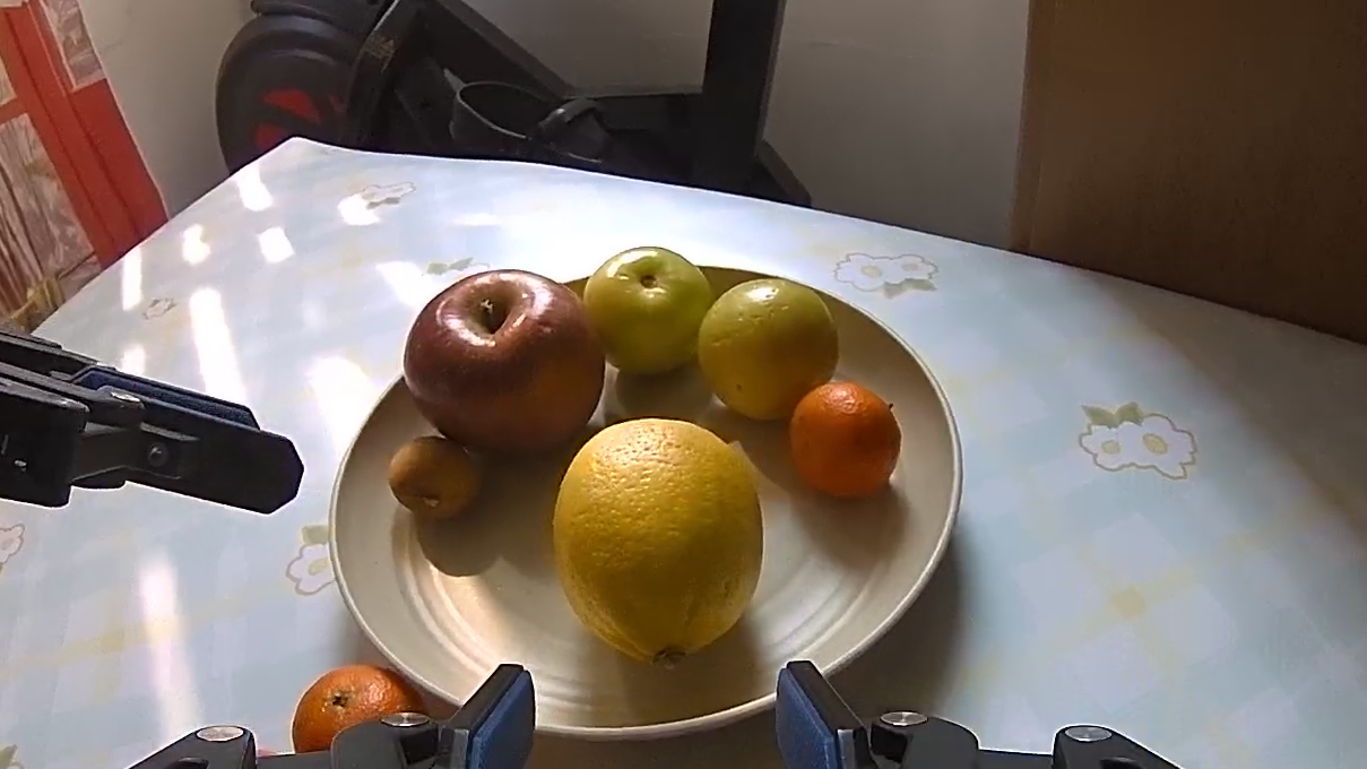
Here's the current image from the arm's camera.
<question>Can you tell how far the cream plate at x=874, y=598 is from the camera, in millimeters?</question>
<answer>227</answer>
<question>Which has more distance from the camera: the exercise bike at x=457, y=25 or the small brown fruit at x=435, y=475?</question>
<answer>exercise bike</answer>
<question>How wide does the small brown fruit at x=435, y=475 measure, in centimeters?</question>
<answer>3.1</answer>
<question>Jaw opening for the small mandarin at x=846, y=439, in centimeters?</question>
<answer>3.4</answer>
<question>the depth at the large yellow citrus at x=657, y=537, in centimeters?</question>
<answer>20.1</answer>
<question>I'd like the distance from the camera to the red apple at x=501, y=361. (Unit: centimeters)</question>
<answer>25.6</answer>
